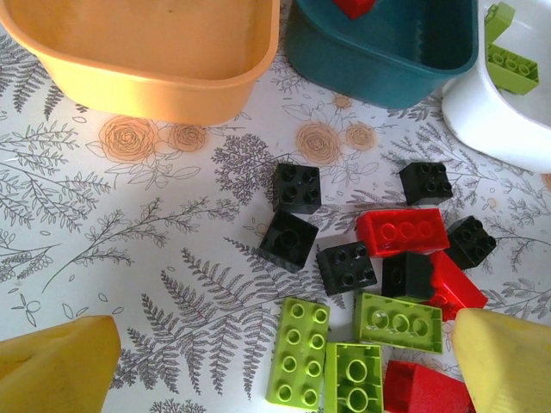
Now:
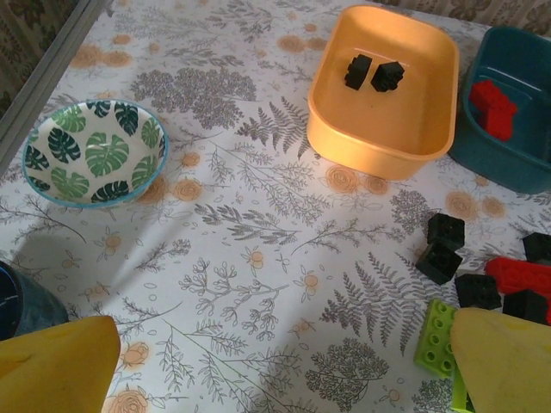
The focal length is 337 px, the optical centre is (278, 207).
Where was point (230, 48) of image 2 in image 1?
out of view
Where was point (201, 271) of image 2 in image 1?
out of view
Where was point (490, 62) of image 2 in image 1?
out of view
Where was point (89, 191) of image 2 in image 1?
out of view
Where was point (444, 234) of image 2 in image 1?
[290, 196]
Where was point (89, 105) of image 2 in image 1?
out of view
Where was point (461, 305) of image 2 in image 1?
[329, 294]
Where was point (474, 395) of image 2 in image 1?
on the gripper
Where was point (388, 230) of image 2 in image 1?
[212, 205]
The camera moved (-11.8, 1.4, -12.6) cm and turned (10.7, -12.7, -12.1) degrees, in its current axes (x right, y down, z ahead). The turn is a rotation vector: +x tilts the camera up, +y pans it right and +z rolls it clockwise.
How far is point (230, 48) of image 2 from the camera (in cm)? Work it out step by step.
Match in image 1: out of view, so can't triangulate
Depth by eye ≈ 47.1 cm
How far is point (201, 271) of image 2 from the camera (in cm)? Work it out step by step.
Match in image 1: out of view, so can't triangulate
Depth by eye ≈ 31.9 cm
